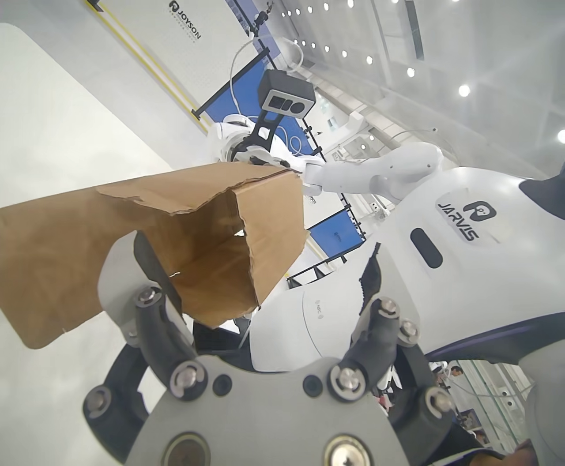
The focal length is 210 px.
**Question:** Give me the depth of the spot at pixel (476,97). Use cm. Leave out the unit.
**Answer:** 331.4

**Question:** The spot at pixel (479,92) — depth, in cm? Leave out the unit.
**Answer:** 321.7

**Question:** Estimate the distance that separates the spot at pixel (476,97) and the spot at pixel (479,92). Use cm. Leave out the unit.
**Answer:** 10.4

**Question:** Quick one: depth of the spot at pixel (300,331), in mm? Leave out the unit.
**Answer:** 435

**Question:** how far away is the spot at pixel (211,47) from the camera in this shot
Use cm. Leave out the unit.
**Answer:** 219.5

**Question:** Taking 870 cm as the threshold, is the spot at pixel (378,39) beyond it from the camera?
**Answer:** No.

